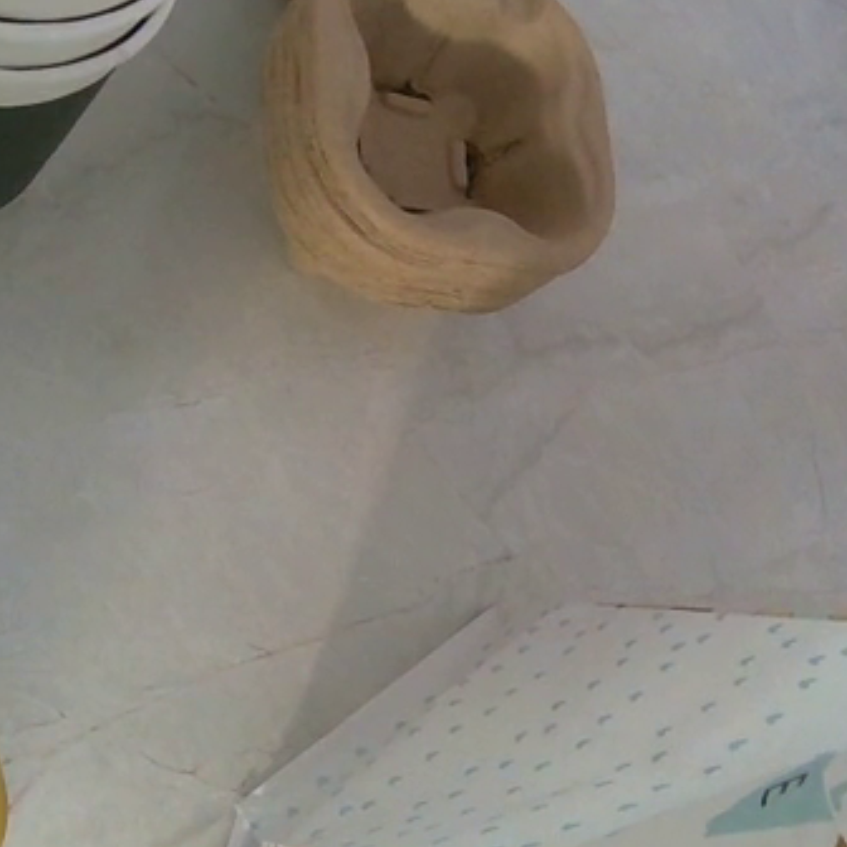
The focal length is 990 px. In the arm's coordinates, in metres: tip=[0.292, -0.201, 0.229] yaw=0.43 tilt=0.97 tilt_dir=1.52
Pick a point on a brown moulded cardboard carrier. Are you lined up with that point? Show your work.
Brown moulded cardboard carrier: at (437, 119)
Spot straight below the gripper: (15, 780)
Error right in the picture ≈ 0.094 m
Error up in the picture ≈ 0.212 m
Picture right, in the arm's axes = (cos(yaw), sin(yaw)) = (cos(0.43), sin(0.43)) = (0.909, 0.417)
Picture up, in the arm's axes = (-sin(yaw), cos(yaw)) = (-0.417, 0.909)
Move = error right × picture right + error up × picture up = 0.094 × (0.909, 0.417) + 0.212 × (-0.417, 0.909) = (-0.003, 0.232) m
Goal = tip + move = (0.292, -0.201) + (-0.003, 0.232) = (0.289, 0.031) m
Distance to move = √((-0.003)² + 0.232²) = 0.232 m
Lined up (within 0.02 m)? 0.232 ≥ 0.02, so no
